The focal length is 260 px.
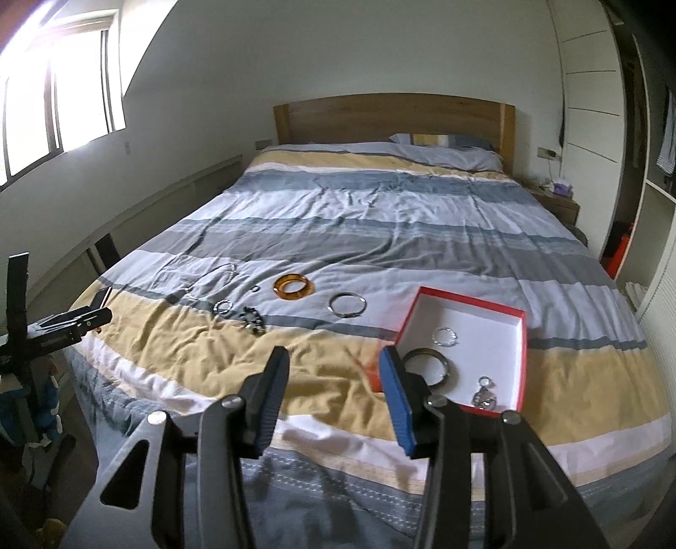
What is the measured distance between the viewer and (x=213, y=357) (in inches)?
15.70

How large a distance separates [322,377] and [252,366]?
0.112 meters

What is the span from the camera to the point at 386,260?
0.597m

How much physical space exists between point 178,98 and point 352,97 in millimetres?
1293

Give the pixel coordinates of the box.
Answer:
(406, 317)

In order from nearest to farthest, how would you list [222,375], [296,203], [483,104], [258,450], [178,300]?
[258,450] → [222,375] → [178,300] → [296,203] → [483,104]

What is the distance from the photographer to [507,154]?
139.7 cm

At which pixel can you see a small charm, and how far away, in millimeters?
(484,391), 308 millimeters

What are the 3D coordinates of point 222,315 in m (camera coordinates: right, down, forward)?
(-0.230, 0.063, 0.494)

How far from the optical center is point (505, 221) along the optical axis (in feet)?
2.394

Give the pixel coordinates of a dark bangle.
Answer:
(427, 365)

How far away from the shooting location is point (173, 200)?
1516mm

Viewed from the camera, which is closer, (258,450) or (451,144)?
(258,450)

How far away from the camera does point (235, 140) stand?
199.3 cm

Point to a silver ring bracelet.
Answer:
(445, 337)

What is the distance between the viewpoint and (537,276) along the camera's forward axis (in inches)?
18.82

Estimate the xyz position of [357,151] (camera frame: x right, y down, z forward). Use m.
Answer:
(0.142, -0.838, 1.483)

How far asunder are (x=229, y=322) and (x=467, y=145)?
176.5cm

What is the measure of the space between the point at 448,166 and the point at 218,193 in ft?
5.860

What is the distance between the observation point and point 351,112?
1.607 metres

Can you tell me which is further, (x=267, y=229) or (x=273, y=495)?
(x=267, y=229)
